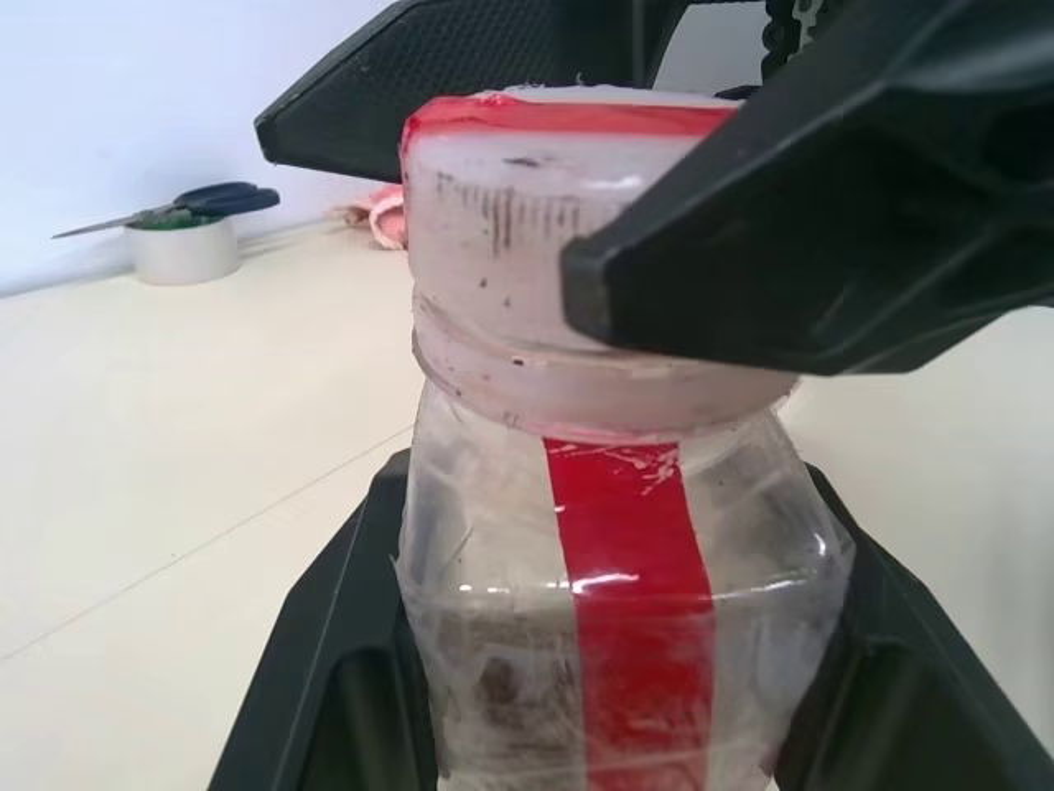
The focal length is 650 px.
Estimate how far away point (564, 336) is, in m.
0.06
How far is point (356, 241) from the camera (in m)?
0.66
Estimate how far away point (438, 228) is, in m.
0.06
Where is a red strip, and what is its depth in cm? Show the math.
Position in the image: (628, 536)
Edge pixels: (579, 621), (711, 604)
Size in pixels = sqrt((711 - 579)^2 + (621 - 604)^2) = 133 px
True size ≈ 1.1 cm
Distance = focal length * true size / size in pixels = 650 * 1.1 / 133 = 5.4 cm
